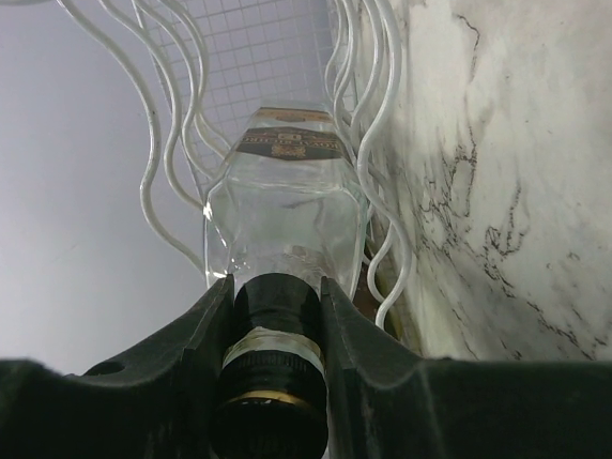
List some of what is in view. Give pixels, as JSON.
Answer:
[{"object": "clear glass wine bottle", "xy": [284, 204]}]

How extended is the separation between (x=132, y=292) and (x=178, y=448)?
560 mm

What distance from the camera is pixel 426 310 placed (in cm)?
20.7

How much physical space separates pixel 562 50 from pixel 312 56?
486 mm

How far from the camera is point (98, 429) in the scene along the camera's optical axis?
48mm

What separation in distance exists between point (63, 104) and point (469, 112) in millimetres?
570

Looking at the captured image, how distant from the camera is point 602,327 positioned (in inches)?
2.61

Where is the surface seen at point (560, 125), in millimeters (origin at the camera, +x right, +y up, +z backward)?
(41, 17, -69)

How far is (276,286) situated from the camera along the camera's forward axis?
0.136 meters

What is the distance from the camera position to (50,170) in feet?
1.801

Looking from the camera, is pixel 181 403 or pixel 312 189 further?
pixel 312 189

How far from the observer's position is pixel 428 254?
0.183 m

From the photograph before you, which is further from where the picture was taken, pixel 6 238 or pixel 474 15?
pixel 6 238

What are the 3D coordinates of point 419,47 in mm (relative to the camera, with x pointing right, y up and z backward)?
(38, 60, -140)

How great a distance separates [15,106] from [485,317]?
626 millimetres

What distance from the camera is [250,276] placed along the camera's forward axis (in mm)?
152

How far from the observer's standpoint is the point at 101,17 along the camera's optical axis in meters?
0.506

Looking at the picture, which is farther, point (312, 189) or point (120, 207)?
point (120, 207)
